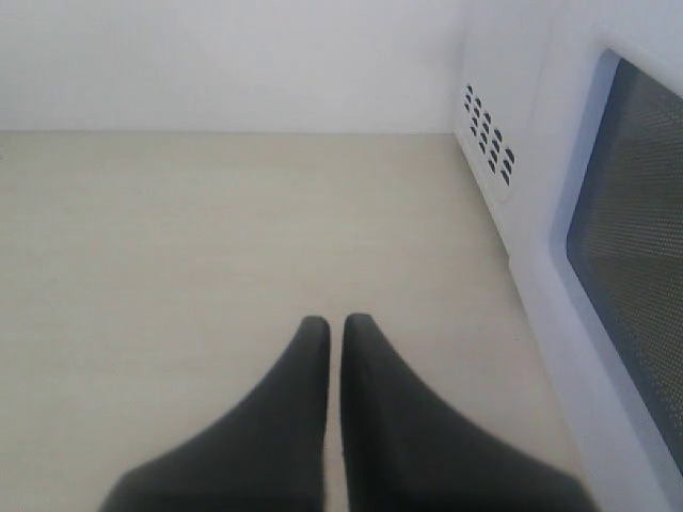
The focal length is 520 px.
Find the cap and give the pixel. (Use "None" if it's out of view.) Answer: None
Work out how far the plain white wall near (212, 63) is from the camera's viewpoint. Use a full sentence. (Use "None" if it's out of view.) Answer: Relative to the camera, the plain white wall near (212, 63) sits at a depth of 0.601m.
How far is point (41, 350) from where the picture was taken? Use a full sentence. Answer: The distance from the camera to point (41, 350) comes out to 0.361m.
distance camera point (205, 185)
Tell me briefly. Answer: The z-distance from the camera to point (205, 185) is 0.553m.
